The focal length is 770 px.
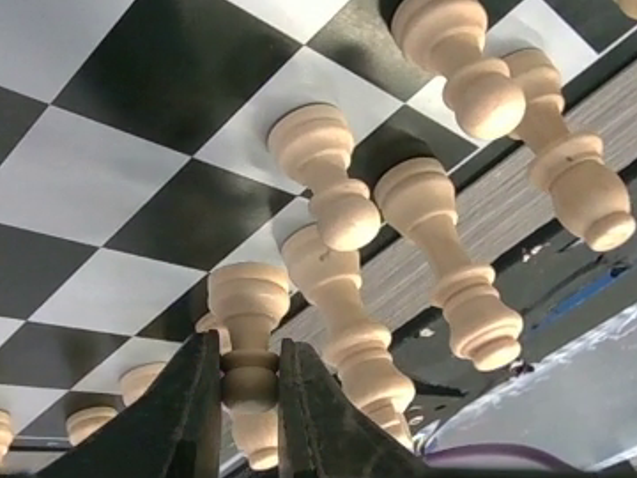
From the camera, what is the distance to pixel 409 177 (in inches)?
6.82

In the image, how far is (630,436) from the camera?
63.7cm

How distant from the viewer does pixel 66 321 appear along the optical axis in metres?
0.183

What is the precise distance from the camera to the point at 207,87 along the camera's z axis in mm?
135

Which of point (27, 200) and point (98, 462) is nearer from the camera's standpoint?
point (98, 462)

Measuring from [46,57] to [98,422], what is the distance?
142 mm

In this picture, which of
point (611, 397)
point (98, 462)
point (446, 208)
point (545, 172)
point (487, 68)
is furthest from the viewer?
point (611, 397)

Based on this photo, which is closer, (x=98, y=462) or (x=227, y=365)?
(x=98, y=462)

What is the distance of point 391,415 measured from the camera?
0.167 metres

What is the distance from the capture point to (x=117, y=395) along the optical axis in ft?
0.750

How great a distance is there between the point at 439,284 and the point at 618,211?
39 mm

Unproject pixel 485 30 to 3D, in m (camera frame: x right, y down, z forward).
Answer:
(0.031, -0.039, 0.149)

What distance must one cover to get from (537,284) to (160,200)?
19.9 cm

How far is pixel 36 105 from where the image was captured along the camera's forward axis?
124mm

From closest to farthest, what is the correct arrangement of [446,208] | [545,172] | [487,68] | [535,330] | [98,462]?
[98,462] → [487,68] → [545,172] → [446,208] → [535,330]

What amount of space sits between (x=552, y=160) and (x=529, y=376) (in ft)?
0.901

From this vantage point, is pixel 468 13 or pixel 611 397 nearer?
pixel 468 13

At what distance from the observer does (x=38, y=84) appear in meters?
0.121

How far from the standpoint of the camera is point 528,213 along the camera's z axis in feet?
0.848

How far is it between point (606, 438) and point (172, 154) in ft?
1.813

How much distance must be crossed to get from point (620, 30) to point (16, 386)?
171 mm

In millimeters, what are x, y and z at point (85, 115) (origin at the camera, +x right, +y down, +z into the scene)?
(-40, -21, 130)

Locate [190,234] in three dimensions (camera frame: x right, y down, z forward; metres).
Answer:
(-0.029, -0.001, 0.171)
